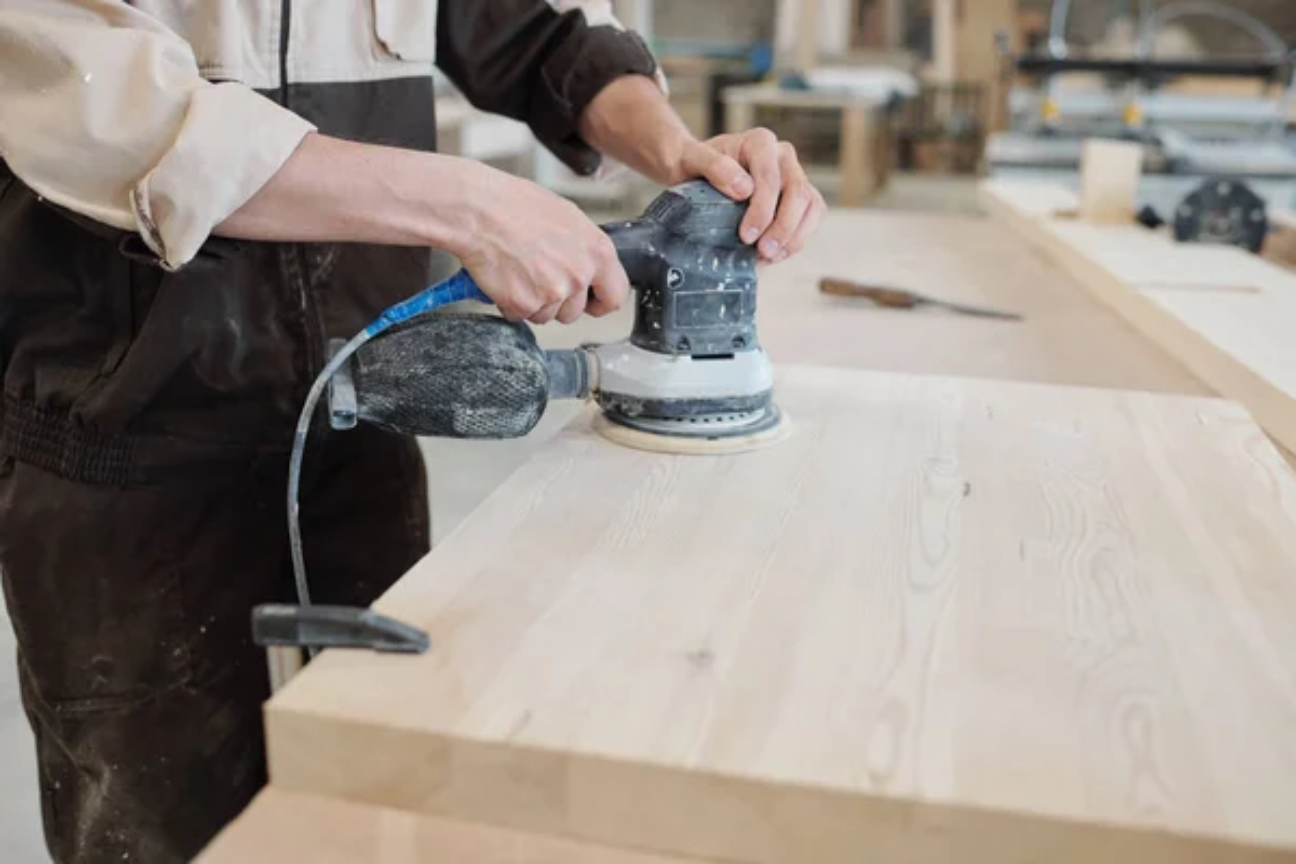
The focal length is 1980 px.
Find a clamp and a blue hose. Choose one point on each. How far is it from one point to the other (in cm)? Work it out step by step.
Clamp: at (327, 633), depth ~ 125.8 cm
Blue hose: at (318, 387), depth ~ 141.9 cm
Offset in the image plane ~ 16.3 cm
Depth offset = 141.9 - 125.8 = 16.1 cm
Straight-line distance = sqrt(offset in the image plane**2 + depth offset**2) = sqrt(16.3**2 + 16.1**2) = 22.9 cm
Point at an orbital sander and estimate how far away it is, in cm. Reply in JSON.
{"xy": [517, 381], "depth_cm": 148.6}
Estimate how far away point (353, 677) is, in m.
1.233
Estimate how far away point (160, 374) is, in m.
1.546
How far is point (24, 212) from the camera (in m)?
1.523
